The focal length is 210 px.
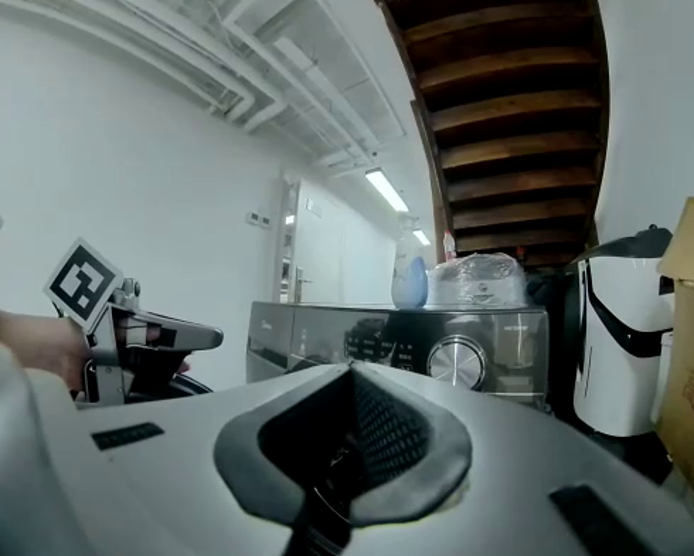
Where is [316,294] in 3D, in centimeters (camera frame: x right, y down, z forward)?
(-30.1, 16.4, 211.5)

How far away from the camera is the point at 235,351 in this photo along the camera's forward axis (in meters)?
1.459

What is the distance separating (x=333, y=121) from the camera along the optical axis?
4.831 ft

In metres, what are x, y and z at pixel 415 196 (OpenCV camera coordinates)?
(1.018, -1.200, 2.938)

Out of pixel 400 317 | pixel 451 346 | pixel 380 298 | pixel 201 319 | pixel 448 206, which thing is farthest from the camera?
pixel 380 298

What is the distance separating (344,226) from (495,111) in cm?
199.2

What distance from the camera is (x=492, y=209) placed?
57.64 inches

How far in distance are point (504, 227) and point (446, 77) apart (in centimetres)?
127.8

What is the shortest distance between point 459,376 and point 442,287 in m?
0.951

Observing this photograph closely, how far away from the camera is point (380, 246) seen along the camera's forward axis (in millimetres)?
3521

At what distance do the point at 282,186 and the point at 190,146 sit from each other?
862 mm

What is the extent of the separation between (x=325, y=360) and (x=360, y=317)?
0.314 ft

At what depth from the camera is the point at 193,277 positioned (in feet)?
4.043

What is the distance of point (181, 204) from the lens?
1.147m

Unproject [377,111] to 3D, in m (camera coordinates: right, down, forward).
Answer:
(0.272, -1.516, 1.617)

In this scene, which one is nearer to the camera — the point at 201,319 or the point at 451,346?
the point at 451,346

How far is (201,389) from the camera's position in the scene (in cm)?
37.2

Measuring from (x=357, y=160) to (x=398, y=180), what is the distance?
715 millimetres

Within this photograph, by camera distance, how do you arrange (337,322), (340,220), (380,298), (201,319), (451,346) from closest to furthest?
(451,346)
(337,322)
(201,319)
(340,220)
(380,298)

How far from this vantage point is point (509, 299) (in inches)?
34.43

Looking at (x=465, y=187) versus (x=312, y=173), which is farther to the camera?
(x=312, y=173)

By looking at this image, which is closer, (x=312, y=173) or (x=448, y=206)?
(x=448, y=206)

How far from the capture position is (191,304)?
4.010ft
